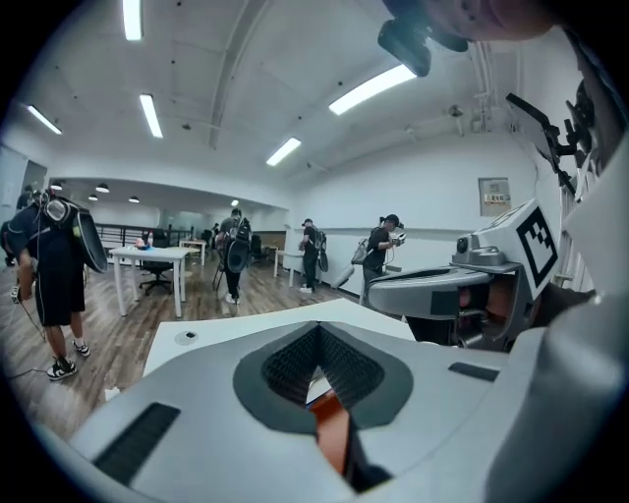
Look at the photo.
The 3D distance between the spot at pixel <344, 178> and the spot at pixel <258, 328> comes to 3.49 m.
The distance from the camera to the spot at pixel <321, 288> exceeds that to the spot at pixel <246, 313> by 1.64 m.
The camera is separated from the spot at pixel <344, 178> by 3.23 m.
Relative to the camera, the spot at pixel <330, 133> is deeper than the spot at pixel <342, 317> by 1.97 m.
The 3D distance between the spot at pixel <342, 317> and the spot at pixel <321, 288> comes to 2.93 m.
